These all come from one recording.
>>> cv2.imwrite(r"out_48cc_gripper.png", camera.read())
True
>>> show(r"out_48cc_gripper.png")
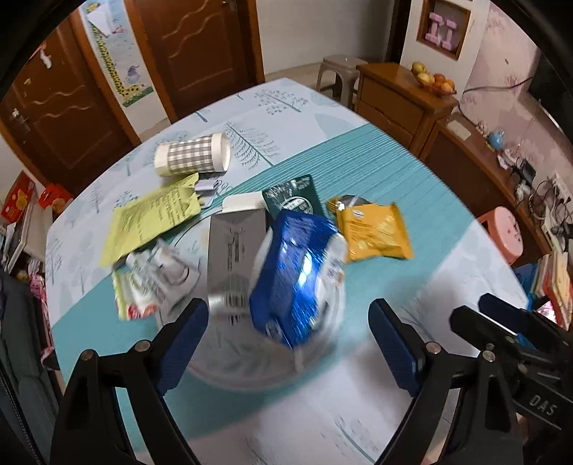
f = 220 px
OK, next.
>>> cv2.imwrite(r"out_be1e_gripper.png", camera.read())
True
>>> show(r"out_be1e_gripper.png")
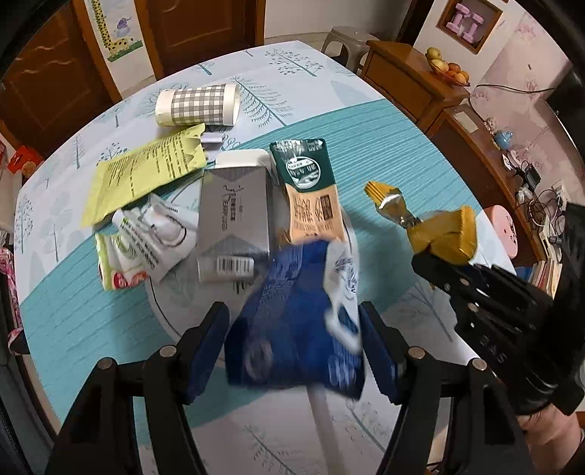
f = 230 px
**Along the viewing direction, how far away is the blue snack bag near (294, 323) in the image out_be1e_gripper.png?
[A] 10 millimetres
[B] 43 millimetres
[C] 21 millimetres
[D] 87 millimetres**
D

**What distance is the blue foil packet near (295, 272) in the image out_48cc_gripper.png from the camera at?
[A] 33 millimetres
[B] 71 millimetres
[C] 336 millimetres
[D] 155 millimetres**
D

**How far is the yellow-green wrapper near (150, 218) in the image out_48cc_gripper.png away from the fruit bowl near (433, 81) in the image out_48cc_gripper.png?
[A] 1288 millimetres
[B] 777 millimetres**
A

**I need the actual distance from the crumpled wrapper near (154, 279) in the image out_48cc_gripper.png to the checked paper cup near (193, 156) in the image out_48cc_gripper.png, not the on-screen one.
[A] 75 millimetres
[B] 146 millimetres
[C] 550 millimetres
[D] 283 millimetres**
B

